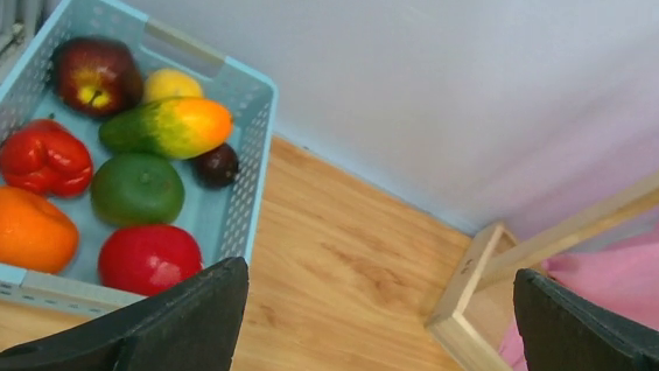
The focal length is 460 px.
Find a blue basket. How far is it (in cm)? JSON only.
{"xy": [222, 217], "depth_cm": 47.7}
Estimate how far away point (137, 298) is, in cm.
32.8
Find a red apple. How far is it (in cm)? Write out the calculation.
Location: (97, 78)
Endpoints: (97, 36), (97, 118)
Size in the image = 118 - 36 = 82 px
Actual size: about 7.6 cm
Depth = focal length * actual size / size in the image = 460 * 7.6 / 82 = 42.6 cm
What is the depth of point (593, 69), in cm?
52.5
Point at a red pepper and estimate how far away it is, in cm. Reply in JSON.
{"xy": [44, 160], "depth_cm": 36.2}
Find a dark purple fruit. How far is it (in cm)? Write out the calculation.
Location: (216, 166)
Endpoints: (197, 178), (237, 158)
Size in the image = sqrt((237 - 197)^2 + (178 - 158)^2) = 45 px
Actual size: about 4.6 cm
Depth = focal length * actual size / size in the image = 460 * 4.6 / 45 = 47.0 cm
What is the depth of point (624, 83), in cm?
53.8
